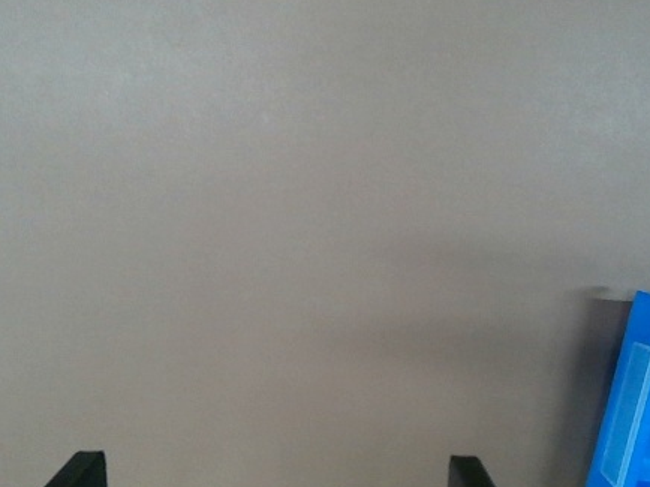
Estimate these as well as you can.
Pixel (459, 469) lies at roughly 142 millimetres from the camera.
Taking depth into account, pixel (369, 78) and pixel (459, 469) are 476 millimetres apart.
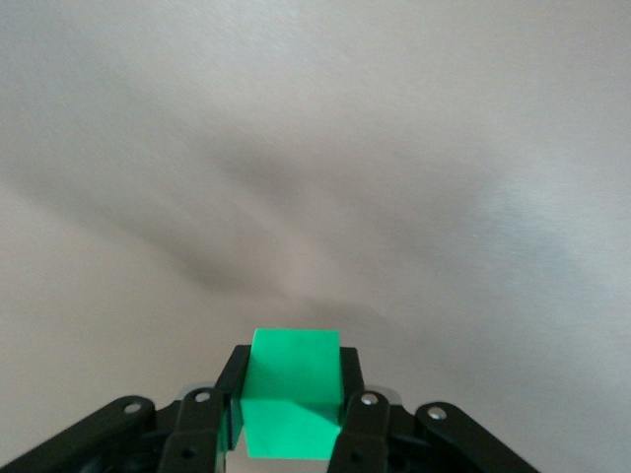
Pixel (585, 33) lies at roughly 156 millimetres from the camera.
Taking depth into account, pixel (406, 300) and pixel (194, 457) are 146 millimetres apart.
